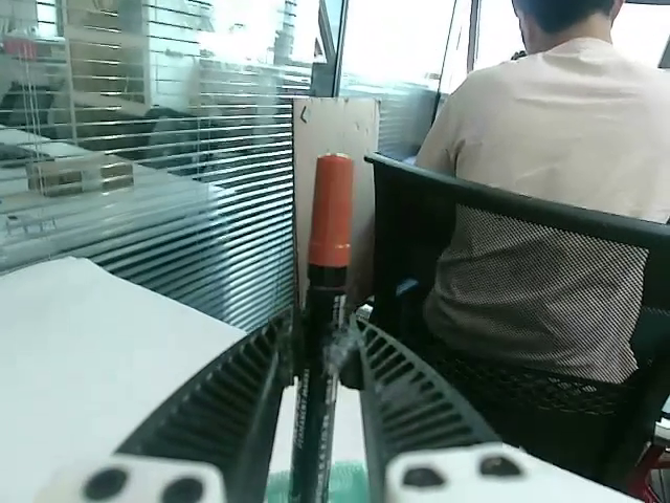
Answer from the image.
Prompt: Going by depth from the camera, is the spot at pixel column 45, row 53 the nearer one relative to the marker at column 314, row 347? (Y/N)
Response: N

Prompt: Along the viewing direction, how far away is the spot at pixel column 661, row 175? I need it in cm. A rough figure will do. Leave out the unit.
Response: 64

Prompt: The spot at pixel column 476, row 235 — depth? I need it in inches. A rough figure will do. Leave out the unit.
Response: 28

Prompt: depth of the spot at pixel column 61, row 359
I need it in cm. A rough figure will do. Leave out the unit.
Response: 53

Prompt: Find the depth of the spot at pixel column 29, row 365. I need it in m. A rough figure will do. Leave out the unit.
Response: 0.51

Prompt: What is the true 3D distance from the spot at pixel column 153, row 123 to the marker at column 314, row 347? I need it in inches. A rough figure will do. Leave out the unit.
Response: 33

